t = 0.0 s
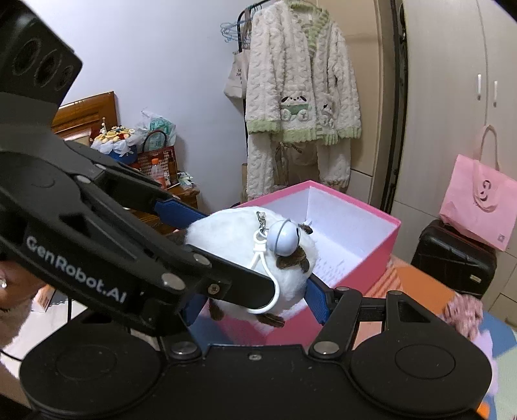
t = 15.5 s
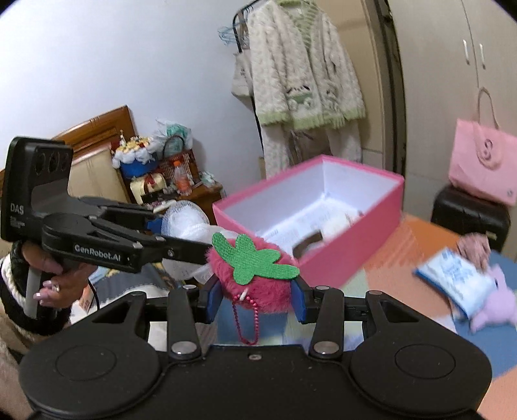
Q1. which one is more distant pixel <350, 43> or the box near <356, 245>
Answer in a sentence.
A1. Pixel <350, 43> is more distant.

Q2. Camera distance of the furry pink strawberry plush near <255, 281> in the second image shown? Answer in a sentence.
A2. The depth is 13.3 centimeters.

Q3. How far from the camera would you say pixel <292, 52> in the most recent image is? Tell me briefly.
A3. About 81.6 centimeters from the camera.

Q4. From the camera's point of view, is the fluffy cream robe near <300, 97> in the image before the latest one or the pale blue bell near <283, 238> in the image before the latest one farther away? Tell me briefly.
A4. The fluffy cream robe, by depth.

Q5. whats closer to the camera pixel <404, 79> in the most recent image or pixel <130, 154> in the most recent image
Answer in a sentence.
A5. I'd say pixel <404, 79> in the most recent image.

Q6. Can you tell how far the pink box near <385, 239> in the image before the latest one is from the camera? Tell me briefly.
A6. Somewhere near 29.8 centimeters.

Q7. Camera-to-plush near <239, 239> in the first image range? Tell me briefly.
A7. Close to 12.4 centimeters.

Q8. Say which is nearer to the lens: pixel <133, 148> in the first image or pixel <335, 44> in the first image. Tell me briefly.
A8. pixel <335, 44> in the first image

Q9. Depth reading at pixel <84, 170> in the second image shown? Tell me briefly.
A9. Looks like 103.7 centimeters.

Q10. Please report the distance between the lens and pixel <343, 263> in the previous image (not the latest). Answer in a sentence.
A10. It's about 41.5 centimeters away.

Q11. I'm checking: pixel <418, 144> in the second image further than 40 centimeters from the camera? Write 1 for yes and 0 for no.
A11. 1

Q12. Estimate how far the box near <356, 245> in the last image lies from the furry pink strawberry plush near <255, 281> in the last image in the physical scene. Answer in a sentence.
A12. It's about 23.3 centimeters.

